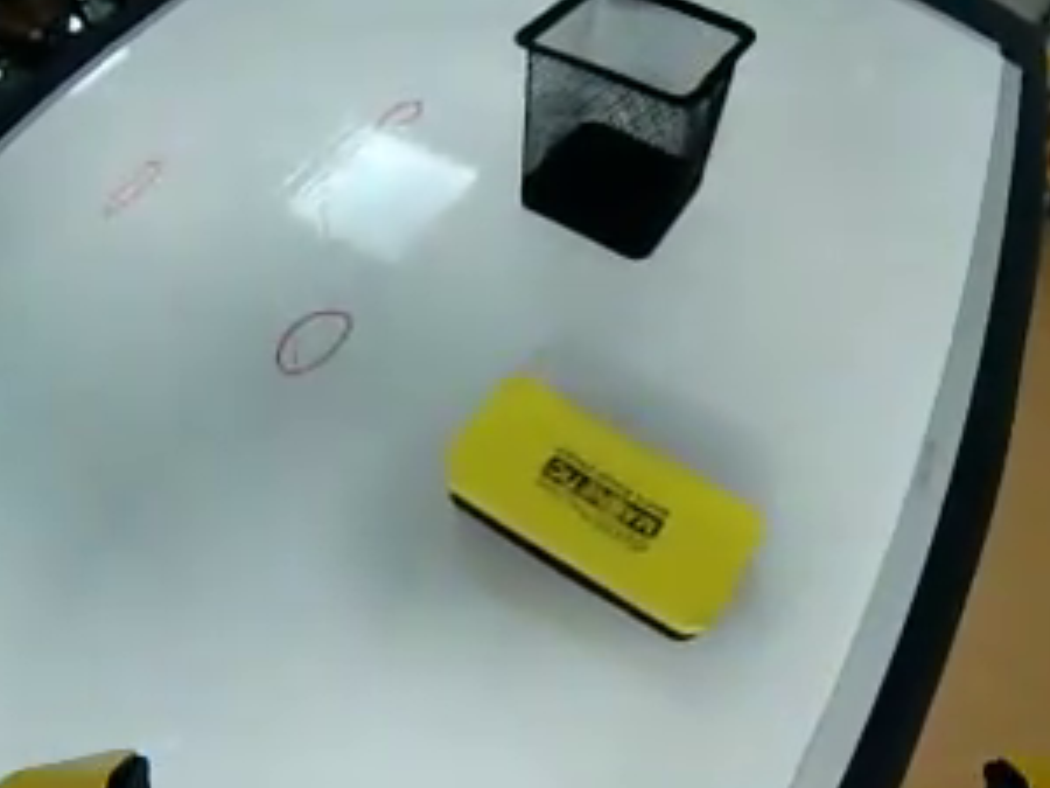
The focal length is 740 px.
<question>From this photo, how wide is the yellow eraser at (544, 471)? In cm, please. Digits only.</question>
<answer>5</answer>
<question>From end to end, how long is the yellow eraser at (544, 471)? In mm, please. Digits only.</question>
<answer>112</answer>
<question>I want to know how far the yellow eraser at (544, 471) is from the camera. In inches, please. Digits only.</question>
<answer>10</answer>
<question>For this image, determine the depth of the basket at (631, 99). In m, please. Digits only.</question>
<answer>0.26</answer>
